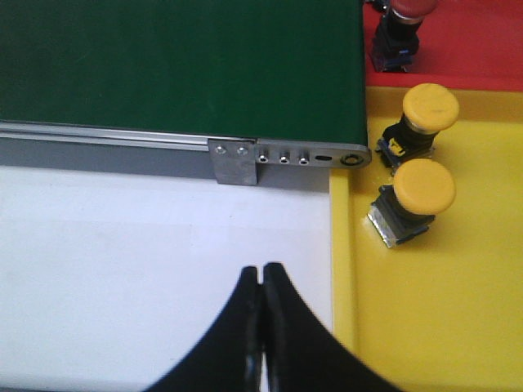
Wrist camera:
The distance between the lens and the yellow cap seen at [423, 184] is 250 mm.
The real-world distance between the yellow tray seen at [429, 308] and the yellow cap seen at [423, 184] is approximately 101 mm.
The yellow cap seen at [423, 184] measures 37 mm across.
